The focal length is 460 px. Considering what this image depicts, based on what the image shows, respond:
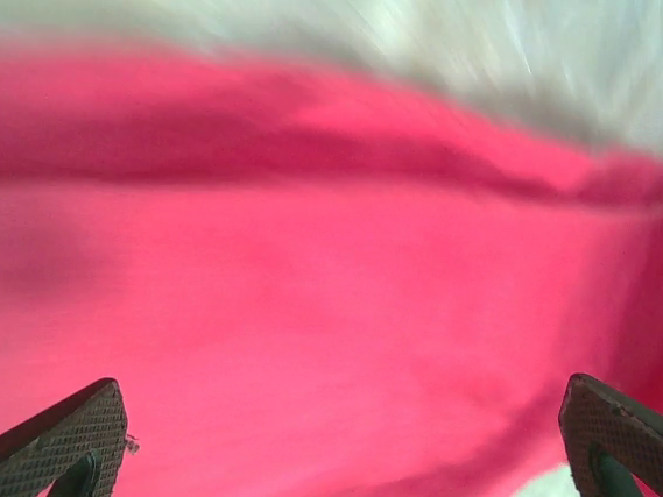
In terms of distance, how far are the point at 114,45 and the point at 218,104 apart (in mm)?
30

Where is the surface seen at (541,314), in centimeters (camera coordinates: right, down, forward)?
(13.5, 4.3, 29.2)

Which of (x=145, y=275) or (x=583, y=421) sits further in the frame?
(x=145, y=275)

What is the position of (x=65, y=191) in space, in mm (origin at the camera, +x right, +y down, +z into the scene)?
(-68, -15, 117)

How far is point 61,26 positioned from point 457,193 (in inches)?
6.22

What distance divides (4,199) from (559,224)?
26.0 cm

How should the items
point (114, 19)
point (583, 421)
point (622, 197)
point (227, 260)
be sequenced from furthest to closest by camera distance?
1. point (622, 197)
2. point (227, 260)
3. point (114, 19)
4. point (583, 421)

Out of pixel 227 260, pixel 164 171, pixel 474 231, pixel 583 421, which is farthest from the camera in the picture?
pixel 474 231

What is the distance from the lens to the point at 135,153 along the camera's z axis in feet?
0.404

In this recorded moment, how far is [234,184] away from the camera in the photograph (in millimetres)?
144

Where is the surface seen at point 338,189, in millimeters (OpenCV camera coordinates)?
(3, -22, 168)

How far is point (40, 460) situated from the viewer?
0.231ft

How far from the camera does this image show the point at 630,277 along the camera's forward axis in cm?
33.6

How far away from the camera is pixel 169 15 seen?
0.116 meters

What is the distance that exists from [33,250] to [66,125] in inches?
1.33

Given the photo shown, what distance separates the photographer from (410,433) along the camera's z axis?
26.0cm

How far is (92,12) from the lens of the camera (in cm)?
10.6

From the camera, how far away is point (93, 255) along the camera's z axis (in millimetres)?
127

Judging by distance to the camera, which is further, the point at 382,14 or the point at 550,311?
the point at 550,311

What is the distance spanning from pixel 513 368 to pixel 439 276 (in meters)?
0.118

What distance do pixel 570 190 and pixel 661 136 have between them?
103 mm

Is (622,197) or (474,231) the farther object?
(622,197)

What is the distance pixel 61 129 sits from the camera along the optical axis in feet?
0.363
